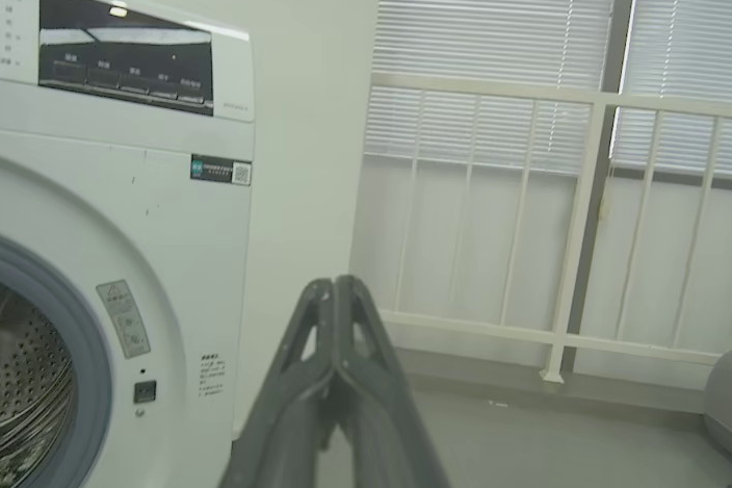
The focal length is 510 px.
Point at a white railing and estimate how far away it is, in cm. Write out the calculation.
Location: (600, 101)
Opposite edges: (670, 359), (695, 99)
Apparent size = √((695 − 670)² + (359 − 99)²) = 261 px
True size ≈ 82.6 cm
Distance = focal length × true size / apparent size = 510 × 82.6 / 261 = 161.4 cm
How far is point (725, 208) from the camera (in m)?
1.584
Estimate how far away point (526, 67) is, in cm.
163.0
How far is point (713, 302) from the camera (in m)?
1.633
